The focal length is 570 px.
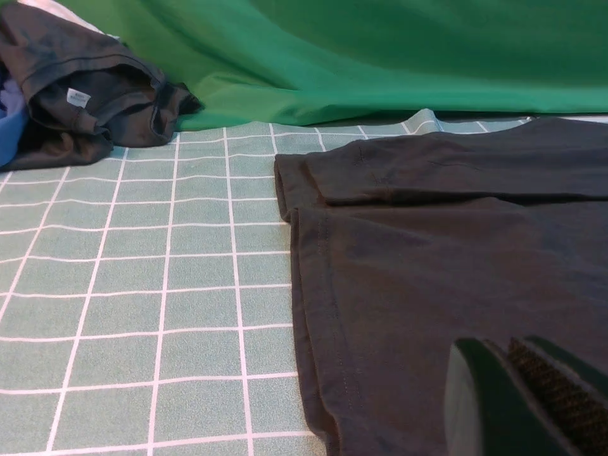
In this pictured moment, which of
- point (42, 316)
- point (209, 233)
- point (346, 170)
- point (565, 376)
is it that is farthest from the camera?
point (346, 170)

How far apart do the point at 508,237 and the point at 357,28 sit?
0.290 metres

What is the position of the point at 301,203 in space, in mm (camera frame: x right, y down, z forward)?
(-2, -20, 472)

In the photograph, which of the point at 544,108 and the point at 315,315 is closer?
the point at 315,315

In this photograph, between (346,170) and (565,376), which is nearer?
(565,376)

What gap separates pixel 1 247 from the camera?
1.308ft

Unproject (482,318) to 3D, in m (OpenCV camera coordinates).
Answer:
(0.111, 0.056, 0.362)

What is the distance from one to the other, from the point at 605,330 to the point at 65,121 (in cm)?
44.6

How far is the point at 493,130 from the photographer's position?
612 millimetres

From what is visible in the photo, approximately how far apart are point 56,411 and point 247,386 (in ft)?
0.324

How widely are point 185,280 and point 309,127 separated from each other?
0.279 metres

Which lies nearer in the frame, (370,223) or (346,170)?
(370,223)

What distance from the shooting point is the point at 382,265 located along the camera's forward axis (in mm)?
407

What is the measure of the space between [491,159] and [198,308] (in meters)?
0.333

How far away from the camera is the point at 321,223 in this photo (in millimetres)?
446

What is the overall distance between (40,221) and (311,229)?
8.15 inches

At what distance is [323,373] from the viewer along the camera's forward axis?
12.54 inches

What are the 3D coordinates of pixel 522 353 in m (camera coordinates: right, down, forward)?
(0.040, 0.023, 0.107)

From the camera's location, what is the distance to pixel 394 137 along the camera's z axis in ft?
1.910

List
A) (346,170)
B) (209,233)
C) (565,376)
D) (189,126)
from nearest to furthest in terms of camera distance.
(565,376) < (209,233) < (346,170) < (189,126)

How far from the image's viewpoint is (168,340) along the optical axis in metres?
0.334

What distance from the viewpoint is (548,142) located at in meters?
0.596

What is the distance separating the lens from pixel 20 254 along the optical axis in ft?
1.290
